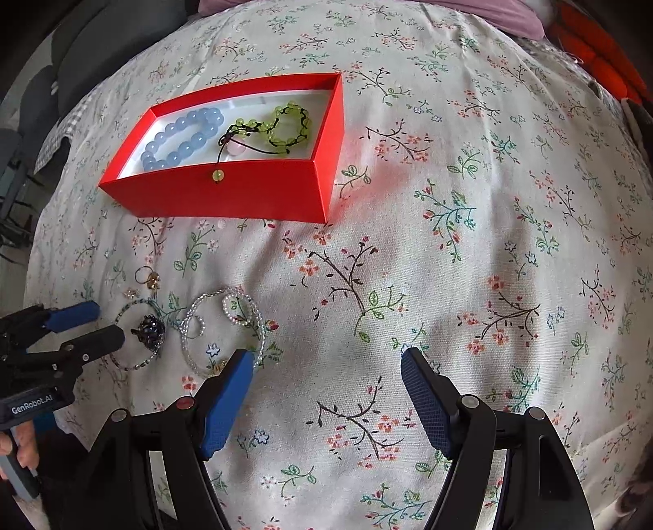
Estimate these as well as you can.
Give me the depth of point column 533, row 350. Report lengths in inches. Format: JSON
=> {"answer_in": 4}
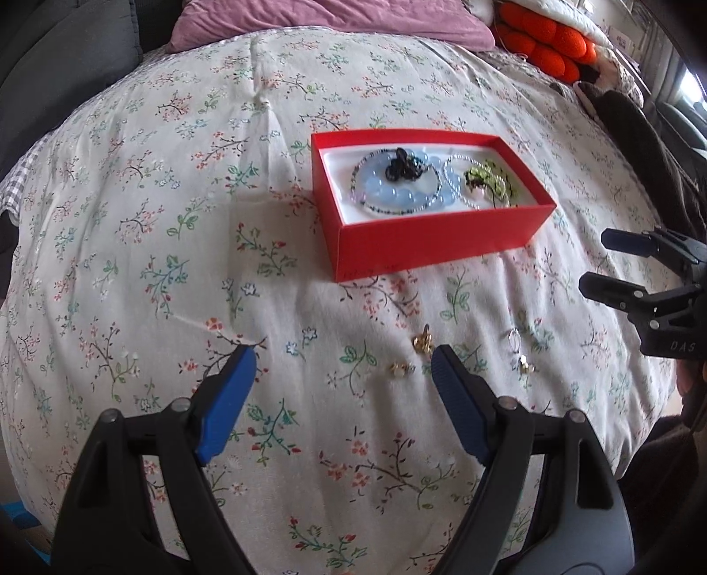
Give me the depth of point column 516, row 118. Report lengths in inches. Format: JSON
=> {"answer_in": 12}
